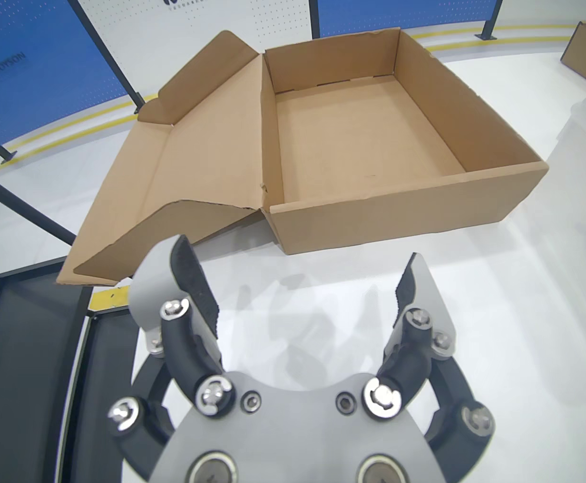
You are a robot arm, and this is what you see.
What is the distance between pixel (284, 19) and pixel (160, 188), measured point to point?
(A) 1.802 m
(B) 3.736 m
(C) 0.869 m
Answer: A
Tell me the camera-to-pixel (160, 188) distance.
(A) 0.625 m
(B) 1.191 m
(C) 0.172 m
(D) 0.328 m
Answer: D
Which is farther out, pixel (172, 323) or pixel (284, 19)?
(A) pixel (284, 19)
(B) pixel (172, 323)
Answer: A
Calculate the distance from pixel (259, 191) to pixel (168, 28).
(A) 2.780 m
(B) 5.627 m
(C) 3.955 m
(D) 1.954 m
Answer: D
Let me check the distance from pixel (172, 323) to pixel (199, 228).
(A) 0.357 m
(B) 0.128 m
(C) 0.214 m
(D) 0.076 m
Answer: B
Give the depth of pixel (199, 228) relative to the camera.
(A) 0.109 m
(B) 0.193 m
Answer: B
